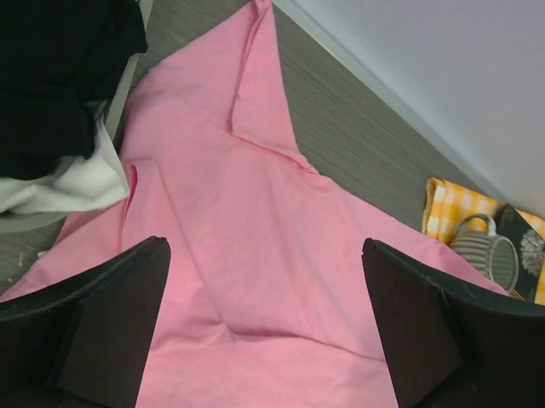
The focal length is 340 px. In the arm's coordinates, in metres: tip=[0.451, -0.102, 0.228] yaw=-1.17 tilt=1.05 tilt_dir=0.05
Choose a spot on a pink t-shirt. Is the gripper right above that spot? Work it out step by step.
Pink t-shirt: pixel (266, 323)
Spot straight below the gripper: (158, 238)
Error right in the picture ≈ 0.123 m
Error up in the picture ≈ -0.099 m
Picture right, in the arm's axes = (cos(yaw), sin(yaw)) = (cos(-1.17), sin(-1.17)) = (0.390, -0.921)
Picture up, in the arm's axes = (-sin(yaw), cos(yaw)) = (0.921, 0.390)
Move = error right × picture right + error up × picture up = 0.123 × (0.390, -0.921) + (-0.099) × (0.921, 0.390) = (-0.043, -0.152) m
New position = tip + move = (0.451, -0.102) + (-0.043, -0.152) = (0.408, -0.254) m
Distance to move = √((-0.043)² + (-0.152)²) = 0.158 m
Lined up (within 0.02 m)? 0.158 ≥ 0.02, so no
